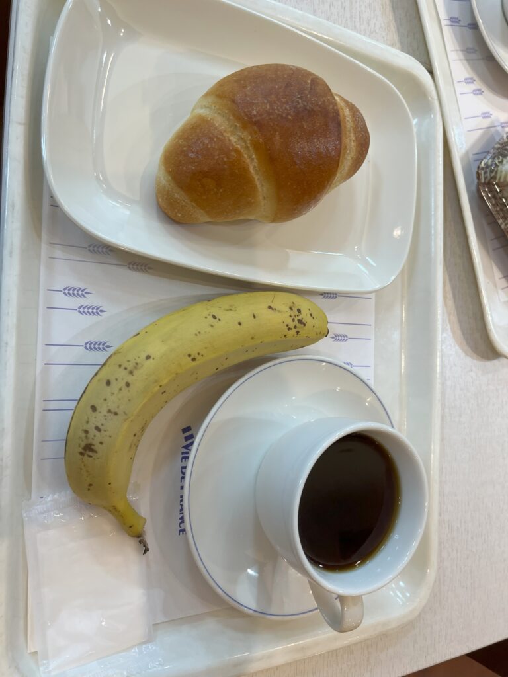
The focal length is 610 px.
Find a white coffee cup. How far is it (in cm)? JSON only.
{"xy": [286, 505], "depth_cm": 31.2}
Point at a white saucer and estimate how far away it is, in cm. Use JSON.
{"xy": [238, 467], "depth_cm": 35.0}
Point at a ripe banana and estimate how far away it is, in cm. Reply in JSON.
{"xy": [167, 377], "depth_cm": 31.5}
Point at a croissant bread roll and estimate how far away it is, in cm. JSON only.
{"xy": [259, 149], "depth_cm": 34.0}
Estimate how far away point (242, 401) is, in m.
0.350
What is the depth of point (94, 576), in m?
0.329
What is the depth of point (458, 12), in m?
0.458
